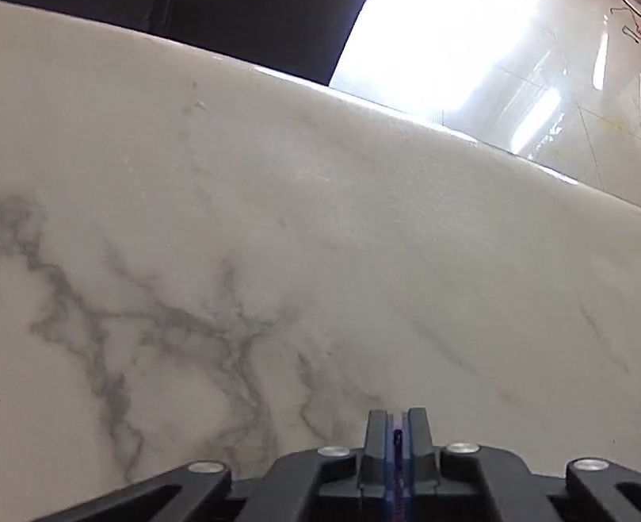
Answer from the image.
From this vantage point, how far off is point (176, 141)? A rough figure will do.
263 millimetres from the camera.

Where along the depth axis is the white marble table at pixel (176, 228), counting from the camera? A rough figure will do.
Around 235 millimetres.

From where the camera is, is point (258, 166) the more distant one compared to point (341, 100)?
no

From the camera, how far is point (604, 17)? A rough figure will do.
The camera is 2859 millimetres from point (604, 17).

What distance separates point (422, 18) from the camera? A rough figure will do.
About 2020 millimetres from the camera.

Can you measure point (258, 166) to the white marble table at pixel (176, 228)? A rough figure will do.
About 54 millimetres apart.

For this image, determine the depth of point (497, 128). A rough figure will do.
Maybe 1745 millimetres.

